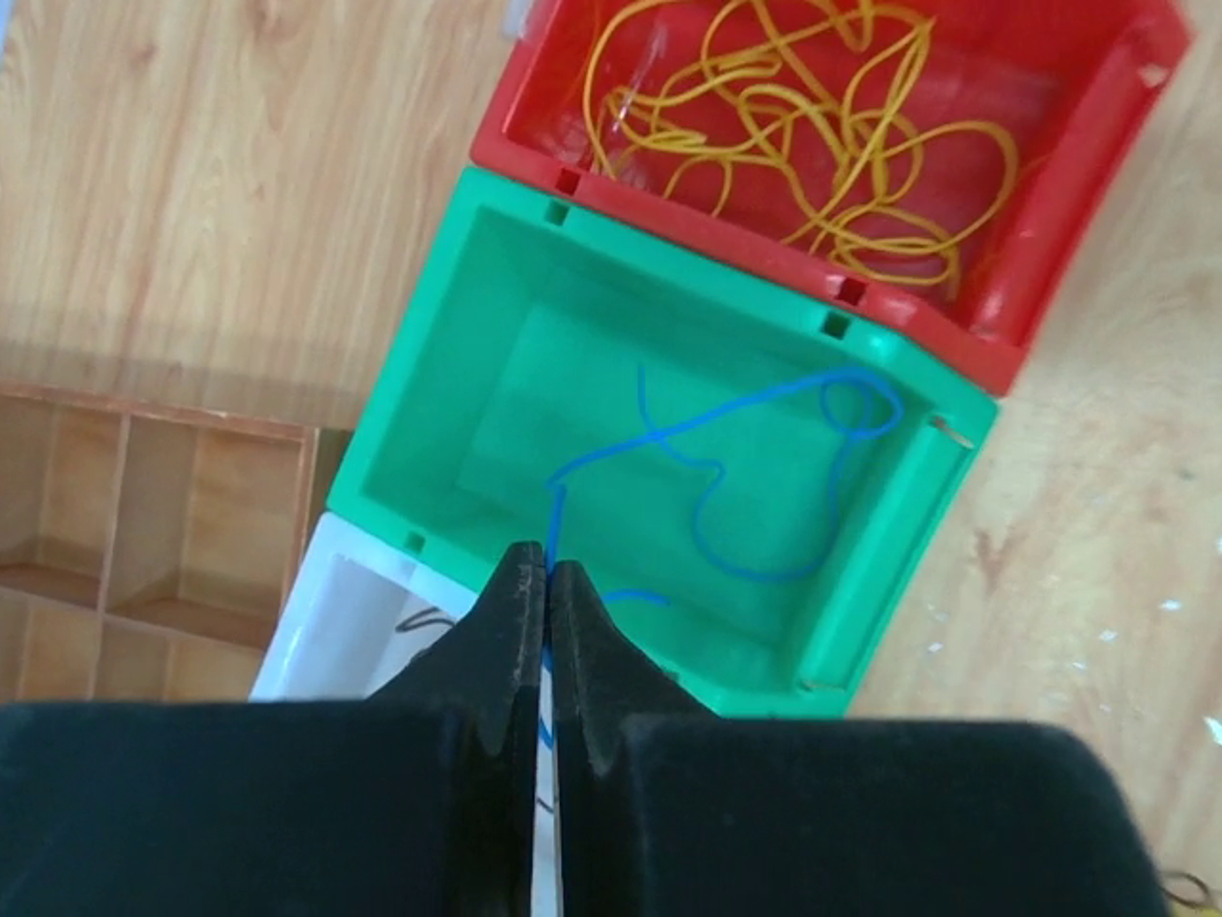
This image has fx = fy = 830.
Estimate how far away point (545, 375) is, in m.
0.33
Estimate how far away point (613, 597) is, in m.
0.29
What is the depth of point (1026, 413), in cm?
28.5
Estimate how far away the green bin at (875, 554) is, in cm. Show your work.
Physical span ≈ 18.1 cm
Opposite edges: (405, 318), (910, 574)
Span in the image = sqrt((910 - 405)^2 + (574 - 318)^2) = 566 px
Depth = focal length * physical span / span in the image = 830 * 18.1 / 566 = 26.5 cm
